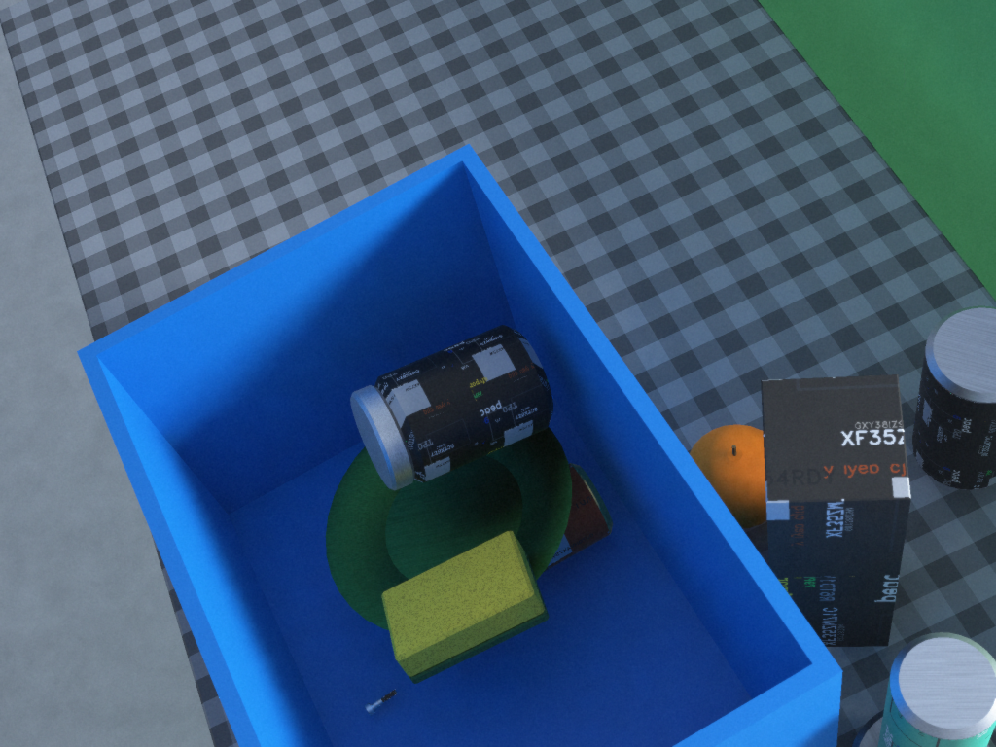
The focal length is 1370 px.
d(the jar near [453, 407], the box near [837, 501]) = 23.7 cm.
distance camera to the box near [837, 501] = 67.2 cm.
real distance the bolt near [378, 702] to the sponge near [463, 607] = 13.3 cm.
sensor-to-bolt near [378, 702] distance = 87.5 cm.
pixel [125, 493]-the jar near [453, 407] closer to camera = The jar near [453, 407].
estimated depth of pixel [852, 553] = 72.5 cm.
